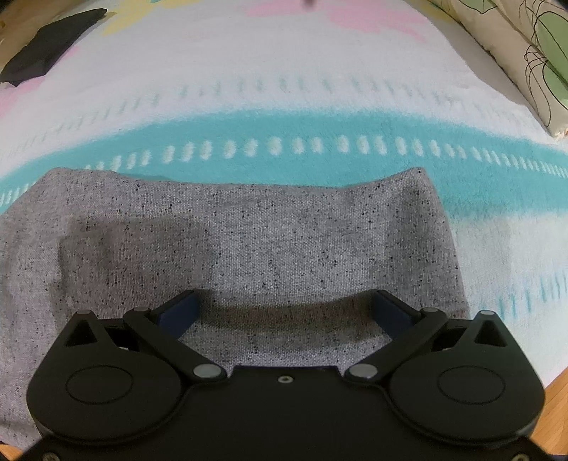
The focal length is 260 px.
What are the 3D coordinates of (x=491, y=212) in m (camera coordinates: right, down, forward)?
(0.197, -0.022, 0.198)

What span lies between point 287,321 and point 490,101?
1.318 ft

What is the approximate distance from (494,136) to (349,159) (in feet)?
0.711

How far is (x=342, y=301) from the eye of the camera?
139 millimetres

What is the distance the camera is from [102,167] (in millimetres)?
200

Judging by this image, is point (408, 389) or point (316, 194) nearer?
point (408, 389)

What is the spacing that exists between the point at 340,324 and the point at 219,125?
7.47 inches

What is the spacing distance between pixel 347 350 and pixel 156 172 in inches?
7.71

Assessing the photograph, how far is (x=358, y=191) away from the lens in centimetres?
15.5

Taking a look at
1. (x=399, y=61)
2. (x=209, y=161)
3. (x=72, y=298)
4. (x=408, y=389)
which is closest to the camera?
(x=408, y=389)

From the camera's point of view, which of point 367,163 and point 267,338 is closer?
point 267,338

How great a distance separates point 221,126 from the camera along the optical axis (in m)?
0.216

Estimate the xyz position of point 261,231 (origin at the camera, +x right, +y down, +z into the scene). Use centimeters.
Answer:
(-1.4, -0.3, 14.9)

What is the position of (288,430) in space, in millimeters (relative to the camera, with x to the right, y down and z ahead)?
(0, 37, 40)

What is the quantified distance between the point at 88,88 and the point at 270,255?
353mm

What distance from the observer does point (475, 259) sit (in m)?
0.182

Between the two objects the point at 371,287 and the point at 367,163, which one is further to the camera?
the point at 367,163

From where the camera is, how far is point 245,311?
0.451ft

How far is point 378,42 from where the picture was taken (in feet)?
0.927

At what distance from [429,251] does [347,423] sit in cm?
12.5

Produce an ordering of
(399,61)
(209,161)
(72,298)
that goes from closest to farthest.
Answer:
(72,298)
(209,161)
(399,61)

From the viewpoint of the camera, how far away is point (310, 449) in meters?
0.035

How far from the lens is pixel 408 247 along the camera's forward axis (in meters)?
0.143
